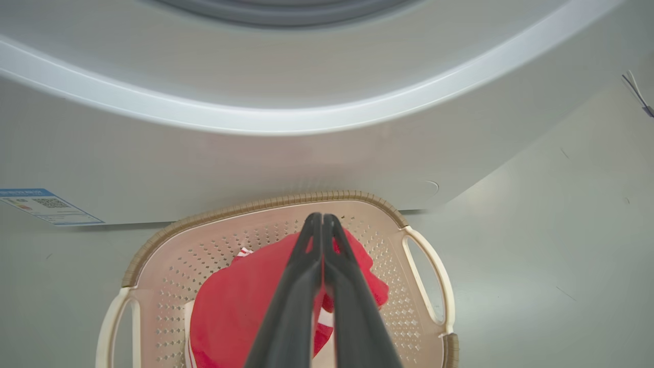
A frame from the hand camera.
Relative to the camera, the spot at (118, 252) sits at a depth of thirty-two centimetres.
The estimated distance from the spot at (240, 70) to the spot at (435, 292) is forty centimetres.
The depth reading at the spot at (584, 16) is sixteen centimetres.
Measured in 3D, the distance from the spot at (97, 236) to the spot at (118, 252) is four centimetres.
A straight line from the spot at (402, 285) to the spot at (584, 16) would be twenty-six centimetres long.
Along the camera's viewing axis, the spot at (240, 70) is eighteen centimetres out.
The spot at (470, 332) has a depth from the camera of thirty-eight centimetres.
